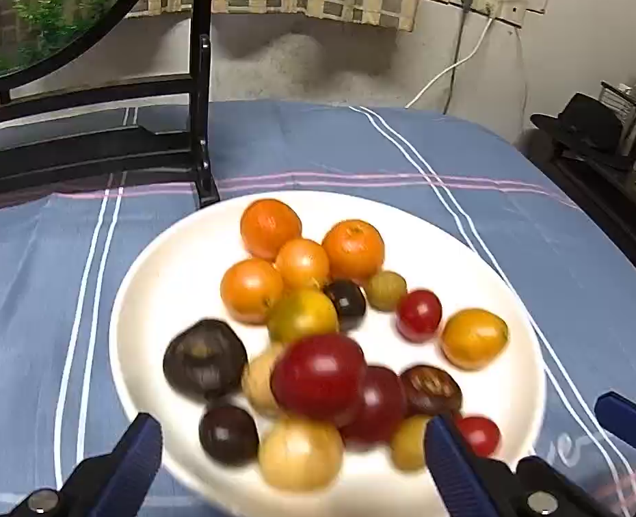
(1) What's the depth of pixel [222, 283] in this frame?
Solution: About 9.4 in.
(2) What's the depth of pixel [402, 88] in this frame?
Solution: About 41.1 in.
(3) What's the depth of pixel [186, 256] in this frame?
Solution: About 10.6 in.
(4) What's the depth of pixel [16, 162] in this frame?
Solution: About 11.7 in.
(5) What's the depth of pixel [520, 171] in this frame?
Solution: About 19.1 in.
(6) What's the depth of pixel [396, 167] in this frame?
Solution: About 16.6 in.
